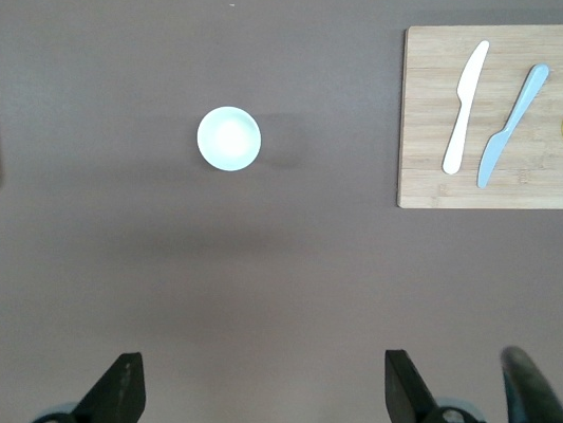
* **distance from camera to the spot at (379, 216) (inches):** 22.7
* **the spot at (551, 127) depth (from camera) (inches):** 20.7
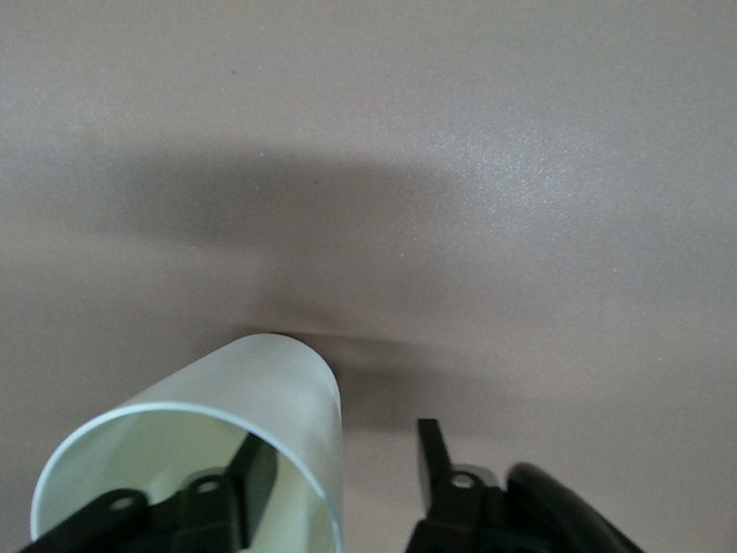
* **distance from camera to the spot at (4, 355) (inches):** 7.3
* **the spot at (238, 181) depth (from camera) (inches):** 6.6
